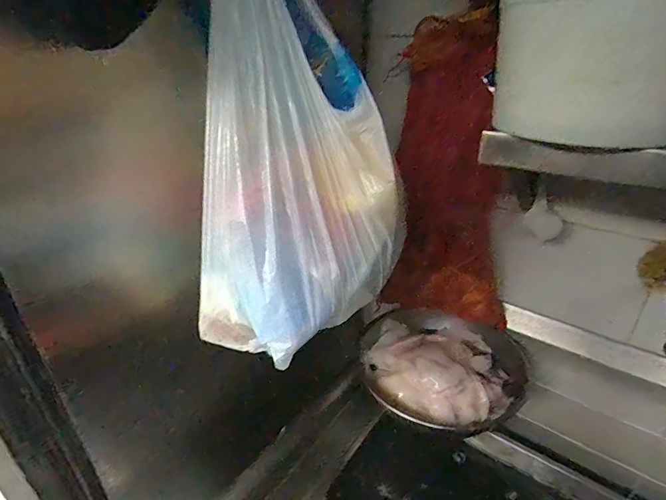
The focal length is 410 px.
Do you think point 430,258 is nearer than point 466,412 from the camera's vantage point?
No

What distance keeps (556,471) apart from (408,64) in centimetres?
75.3

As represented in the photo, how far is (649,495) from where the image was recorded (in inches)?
26.80

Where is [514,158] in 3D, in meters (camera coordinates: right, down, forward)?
(0.194, -0.098, 0.434)

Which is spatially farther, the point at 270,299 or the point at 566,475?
the point at 566,475

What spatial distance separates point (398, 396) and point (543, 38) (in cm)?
58.4

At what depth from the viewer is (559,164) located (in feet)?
1.342

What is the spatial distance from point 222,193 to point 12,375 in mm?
275

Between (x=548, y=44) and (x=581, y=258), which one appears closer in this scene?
(x=548, y=44)

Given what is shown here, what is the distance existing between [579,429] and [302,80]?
760 mm

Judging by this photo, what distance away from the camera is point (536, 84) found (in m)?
0.492

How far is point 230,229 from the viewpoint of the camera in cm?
42.9

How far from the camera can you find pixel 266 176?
1.391 ft

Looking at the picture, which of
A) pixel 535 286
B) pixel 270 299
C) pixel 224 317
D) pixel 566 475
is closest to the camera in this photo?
pixel 270 299

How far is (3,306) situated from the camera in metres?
0.376

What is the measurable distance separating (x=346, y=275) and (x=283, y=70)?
23.3 cm

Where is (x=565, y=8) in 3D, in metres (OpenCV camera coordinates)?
(0.217, -0.225, 0.377)

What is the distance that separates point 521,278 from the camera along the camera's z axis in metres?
0.819

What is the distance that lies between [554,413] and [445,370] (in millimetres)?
231

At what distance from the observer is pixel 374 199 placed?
0.460 m

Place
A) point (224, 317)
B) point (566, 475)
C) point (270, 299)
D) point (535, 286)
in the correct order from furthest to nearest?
point (535, 286) > point (566, 475) > point (224, 317) > point (270, 299)

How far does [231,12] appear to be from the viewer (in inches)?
16.19

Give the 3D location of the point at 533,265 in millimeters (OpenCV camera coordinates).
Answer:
(392, 31, 794)
